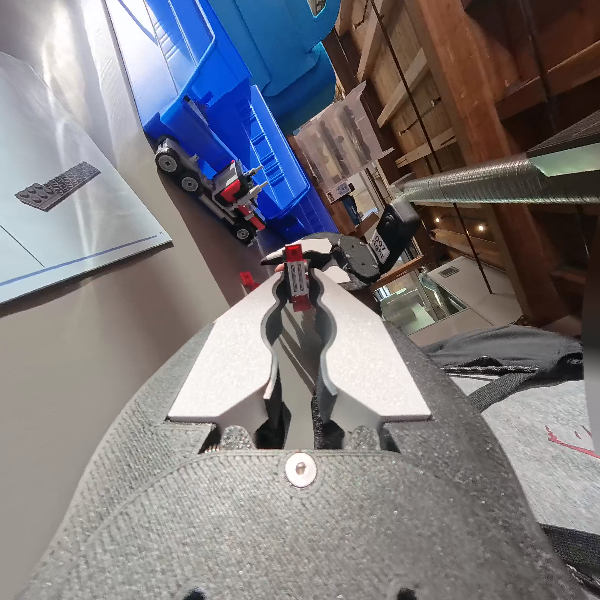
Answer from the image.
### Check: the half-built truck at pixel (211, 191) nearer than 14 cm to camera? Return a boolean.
False

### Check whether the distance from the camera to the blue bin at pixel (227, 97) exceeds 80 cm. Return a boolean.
False

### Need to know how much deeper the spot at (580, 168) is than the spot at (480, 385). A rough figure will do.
142 cm.

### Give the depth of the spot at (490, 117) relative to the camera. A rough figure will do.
307 cm.

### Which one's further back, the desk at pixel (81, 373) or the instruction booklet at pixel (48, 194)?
The instruction booklet.

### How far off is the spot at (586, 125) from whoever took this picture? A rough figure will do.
166 cm.

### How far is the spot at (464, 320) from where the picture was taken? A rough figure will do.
481 cm.

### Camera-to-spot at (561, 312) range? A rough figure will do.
373 cm.

